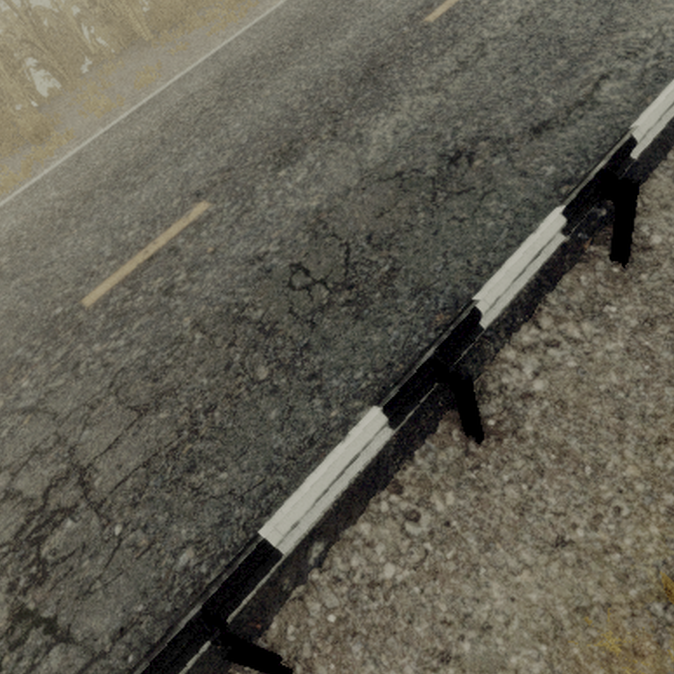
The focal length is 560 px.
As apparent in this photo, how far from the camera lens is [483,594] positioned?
11.4ft

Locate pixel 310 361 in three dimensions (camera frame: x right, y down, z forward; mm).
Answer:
(-213, 209, 4746)

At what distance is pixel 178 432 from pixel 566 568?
10.2ft

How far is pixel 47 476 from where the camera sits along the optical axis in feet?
15.8

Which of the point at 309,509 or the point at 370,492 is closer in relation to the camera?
the point at 309,509

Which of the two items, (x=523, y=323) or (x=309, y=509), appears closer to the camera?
(x=309, y=509)

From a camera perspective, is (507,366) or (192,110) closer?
(507,366)

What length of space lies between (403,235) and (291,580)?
10.4 ft

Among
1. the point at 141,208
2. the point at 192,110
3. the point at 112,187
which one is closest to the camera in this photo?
the point at 141,208

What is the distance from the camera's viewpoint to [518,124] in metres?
5.80

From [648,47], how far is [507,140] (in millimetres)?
2006

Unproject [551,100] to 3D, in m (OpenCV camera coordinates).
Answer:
(2.31, -2.54, 5.89)

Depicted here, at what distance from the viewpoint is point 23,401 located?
5.44m

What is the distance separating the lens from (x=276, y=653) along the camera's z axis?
139 inches

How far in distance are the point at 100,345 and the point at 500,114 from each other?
483 centimetres

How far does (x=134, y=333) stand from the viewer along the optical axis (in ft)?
18.2

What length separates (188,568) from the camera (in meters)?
3.99

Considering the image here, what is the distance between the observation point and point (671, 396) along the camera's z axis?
12.6 feet

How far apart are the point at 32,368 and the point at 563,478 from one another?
5.02m

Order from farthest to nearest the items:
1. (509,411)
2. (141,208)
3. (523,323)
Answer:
(141,208)
(523,323)
(509,411)

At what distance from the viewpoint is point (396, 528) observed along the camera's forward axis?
3.88 m

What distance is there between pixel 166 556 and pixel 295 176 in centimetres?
416

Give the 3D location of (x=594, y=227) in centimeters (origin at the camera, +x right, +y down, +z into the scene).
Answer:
(229, -97, 485)
